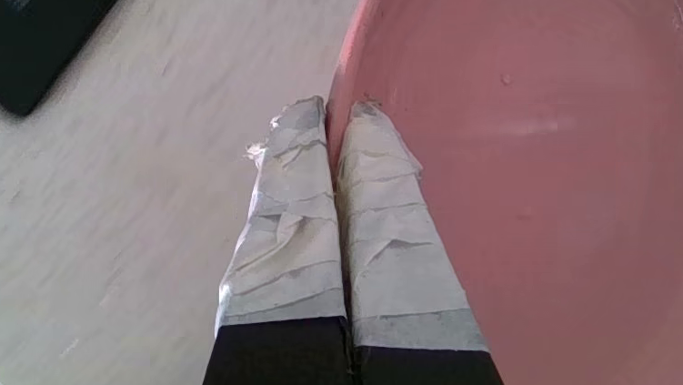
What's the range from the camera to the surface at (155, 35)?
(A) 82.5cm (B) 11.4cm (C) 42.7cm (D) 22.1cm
(D)
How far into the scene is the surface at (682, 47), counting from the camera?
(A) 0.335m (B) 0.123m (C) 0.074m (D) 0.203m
(D)
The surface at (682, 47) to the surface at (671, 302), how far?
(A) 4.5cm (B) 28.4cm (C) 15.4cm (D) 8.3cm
(D)
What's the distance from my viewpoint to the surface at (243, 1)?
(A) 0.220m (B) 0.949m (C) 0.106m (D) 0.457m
(A)
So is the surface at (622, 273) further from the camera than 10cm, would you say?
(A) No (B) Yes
(B)
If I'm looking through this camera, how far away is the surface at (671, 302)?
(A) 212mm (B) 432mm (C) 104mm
(A)
